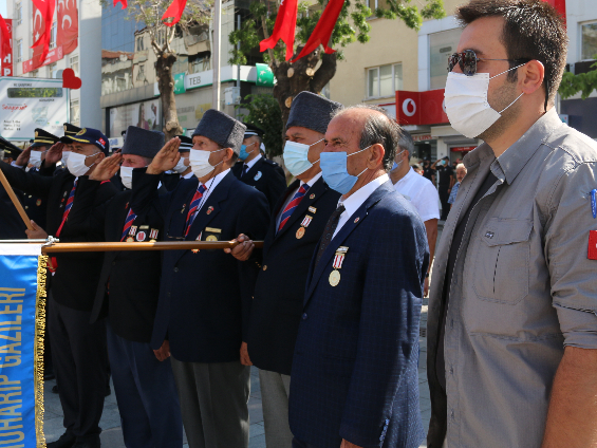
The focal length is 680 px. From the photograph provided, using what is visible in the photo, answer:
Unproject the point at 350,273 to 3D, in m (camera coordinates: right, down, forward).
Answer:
(0.20, 0.19, 2.61)

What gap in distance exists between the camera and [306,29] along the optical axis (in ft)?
53.3

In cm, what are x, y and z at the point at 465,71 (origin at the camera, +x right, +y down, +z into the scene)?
(46, -42, 191)

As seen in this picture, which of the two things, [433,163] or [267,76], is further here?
[267,76]

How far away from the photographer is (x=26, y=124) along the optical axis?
49.0 ft

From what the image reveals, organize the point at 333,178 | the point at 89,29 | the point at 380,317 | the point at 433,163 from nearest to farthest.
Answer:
the point at 380,317
the point at 333,178
the point at 433,163
the point at 89,29

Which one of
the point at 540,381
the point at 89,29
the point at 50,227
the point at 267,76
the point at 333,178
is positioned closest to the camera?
the point at 540,381

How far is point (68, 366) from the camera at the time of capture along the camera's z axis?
16.1 ft

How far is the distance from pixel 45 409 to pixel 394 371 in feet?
13.5

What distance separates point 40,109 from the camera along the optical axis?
1489 cm

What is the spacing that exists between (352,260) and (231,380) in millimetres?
1534

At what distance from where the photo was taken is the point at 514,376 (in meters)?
1.66

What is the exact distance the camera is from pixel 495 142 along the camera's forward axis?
6.27 ft

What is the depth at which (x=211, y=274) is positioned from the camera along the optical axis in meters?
3.82

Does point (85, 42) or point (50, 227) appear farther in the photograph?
point (85, 42)

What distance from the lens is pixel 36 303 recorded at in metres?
3.15

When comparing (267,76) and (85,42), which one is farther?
(85,42)

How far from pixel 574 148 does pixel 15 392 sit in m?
2.59

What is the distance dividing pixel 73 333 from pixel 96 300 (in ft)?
1.38

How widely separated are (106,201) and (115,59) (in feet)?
139

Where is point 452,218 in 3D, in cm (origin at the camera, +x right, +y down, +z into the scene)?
(44, -2, 197)

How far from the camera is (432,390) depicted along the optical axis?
2.12 metres

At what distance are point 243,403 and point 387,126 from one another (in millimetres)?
1829
